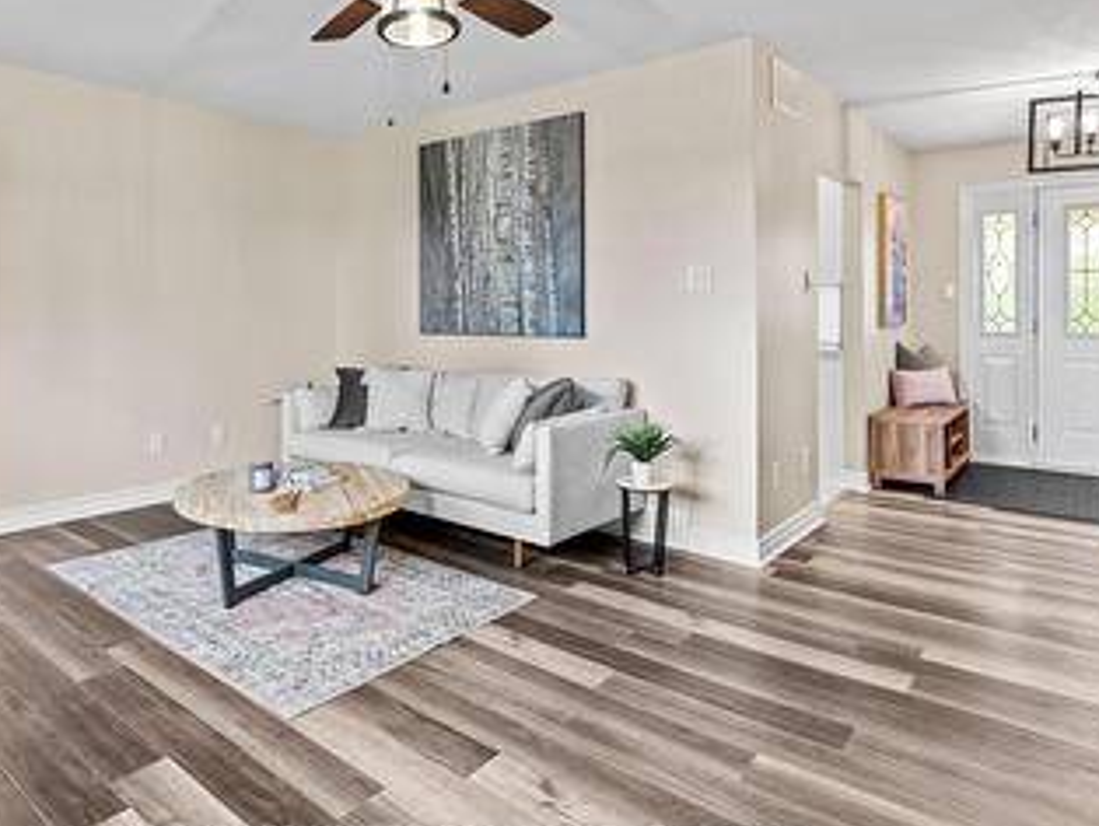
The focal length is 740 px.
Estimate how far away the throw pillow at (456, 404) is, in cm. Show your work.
Opposite edges: (452, 372), (452, 435)
Real span ≈ 38.7 cm
Span in pixels = 435 - 372 = 63 px
Depth = focal length · real span / span in pixels = 740 · 38.7 / 63 = 454.6 cm
